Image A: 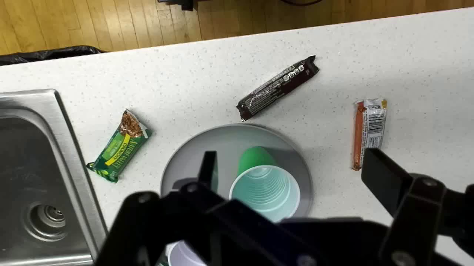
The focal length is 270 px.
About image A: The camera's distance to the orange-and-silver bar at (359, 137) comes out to 435 mm.
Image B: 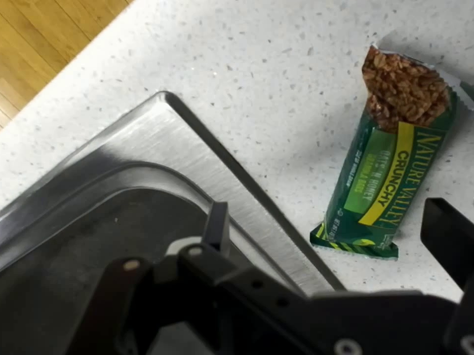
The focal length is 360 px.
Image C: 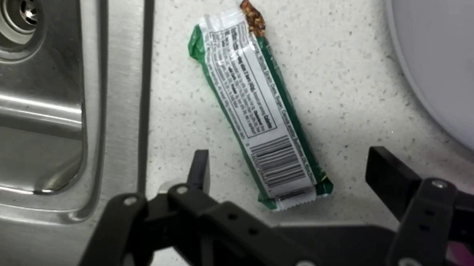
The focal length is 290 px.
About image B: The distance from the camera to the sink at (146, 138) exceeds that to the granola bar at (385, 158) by 45 mm.
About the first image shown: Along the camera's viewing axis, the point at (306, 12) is 1212 mm out.
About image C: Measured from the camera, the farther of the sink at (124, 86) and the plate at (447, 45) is the sink.
